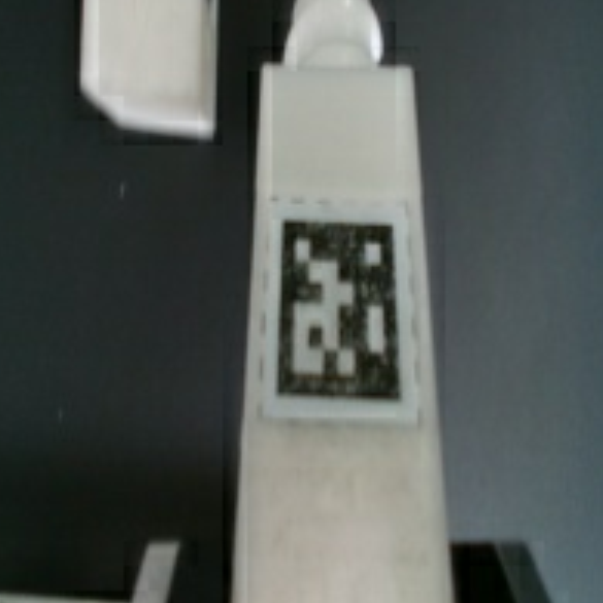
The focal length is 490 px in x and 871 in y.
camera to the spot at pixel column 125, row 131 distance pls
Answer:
15.5 cm
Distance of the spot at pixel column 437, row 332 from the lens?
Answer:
16.1 cm
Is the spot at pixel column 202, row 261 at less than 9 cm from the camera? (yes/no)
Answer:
no
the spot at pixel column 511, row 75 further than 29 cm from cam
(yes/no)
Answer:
no
